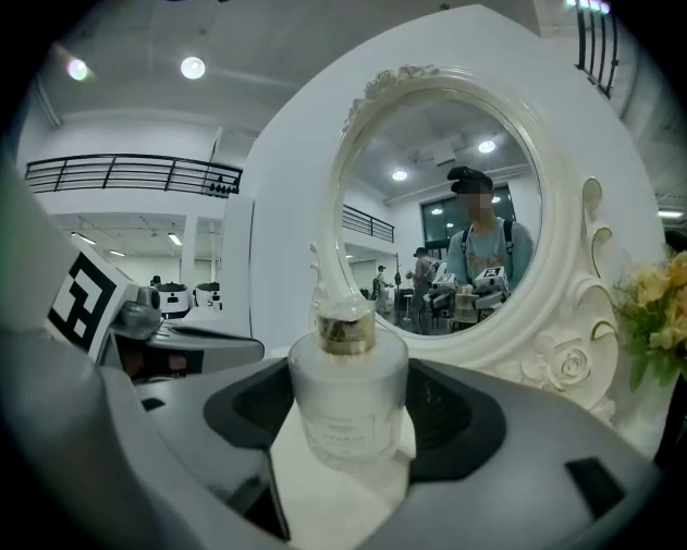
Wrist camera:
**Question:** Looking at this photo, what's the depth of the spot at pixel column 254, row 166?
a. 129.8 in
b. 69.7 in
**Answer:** b

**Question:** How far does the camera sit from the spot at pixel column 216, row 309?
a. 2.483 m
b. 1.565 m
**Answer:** b

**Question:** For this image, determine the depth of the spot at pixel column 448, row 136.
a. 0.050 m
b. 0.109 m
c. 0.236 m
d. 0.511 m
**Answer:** c

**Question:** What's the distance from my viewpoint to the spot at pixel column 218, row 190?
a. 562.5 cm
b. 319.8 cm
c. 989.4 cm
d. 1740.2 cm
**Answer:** b

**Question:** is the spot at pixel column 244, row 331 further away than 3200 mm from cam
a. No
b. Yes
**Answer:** a

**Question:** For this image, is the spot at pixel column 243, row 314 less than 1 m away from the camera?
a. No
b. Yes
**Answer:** a

